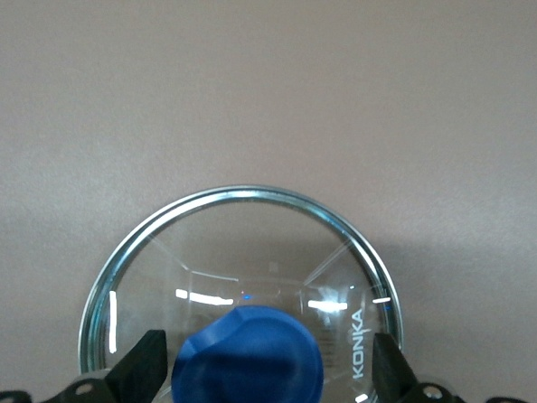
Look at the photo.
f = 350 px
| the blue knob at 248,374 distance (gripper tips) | 0.9 inches |
